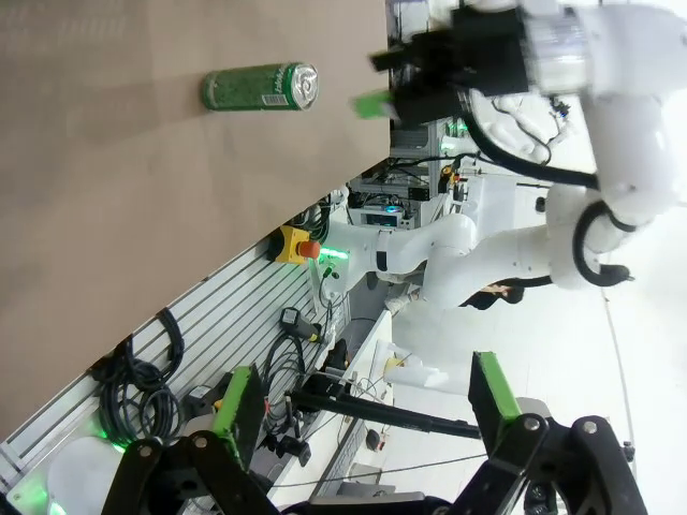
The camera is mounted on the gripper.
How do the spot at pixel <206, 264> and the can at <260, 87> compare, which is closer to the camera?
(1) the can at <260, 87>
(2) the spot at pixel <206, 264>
1
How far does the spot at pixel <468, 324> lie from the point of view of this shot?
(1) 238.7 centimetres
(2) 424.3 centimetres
2
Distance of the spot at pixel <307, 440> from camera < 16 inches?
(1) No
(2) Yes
1
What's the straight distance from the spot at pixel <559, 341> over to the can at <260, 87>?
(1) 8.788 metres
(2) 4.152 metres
2
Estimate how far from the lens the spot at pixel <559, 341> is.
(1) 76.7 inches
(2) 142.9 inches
2
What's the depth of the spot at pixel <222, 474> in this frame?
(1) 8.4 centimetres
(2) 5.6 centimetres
1
